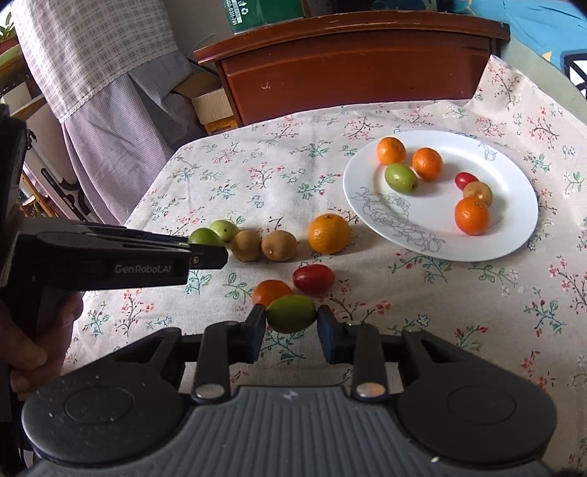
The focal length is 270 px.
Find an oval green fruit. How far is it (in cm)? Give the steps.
Pixel: (290, 313)
Edges: (285, 295), (297, 331)
Apparent size = √((297 − 285)² + (331 − 295)²) = 38 px
True size ≈ 1.9 cm
Depth = focal length × true size / apparent size = 270 × 1.9 / 38 = 13.5 cm
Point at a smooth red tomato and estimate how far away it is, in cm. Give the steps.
Pixel: (310, 279)
Edges: (292, 279), (334, 279)
Apparent size = 334 − 292 = 42 px
True size ≈ 3.1 cm
Depth = focal length × true size / apparent size = 270 × 3.1 / 42 = 19.9 cm
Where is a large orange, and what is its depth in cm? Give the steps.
Pixel: (329, 230)
Edges: (307, 234), (350, 234)
Apparent size = 350 − 307 = 43 px
True size ≈ 3.4 cm
Depth = focal length × true size / apparent size = 270 × 3.4 / 43 = 21.3 cm
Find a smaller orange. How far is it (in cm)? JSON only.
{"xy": [471, 212], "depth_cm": 17.8}
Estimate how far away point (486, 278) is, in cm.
16.8
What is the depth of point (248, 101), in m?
0.41
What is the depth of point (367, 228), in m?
0.23
